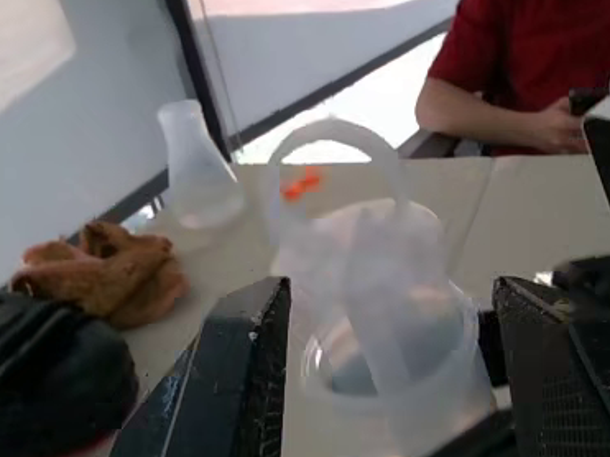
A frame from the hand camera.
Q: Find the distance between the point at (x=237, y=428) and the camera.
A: Roughly 6.5 cm from the viewpoint.
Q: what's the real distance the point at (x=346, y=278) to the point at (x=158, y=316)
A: Roughly 48.3 cm in a straight line.
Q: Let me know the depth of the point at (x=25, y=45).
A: Somewhere near 87.7 cm.
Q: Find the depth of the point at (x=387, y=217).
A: 13.1 cm from the camera.
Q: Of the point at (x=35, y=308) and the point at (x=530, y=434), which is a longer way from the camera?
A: That's the point at (x=35, y=308).
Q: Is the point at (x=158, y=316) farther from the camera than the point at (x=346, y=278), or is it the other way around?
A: The point at (x=158, y=316) is the farther one.
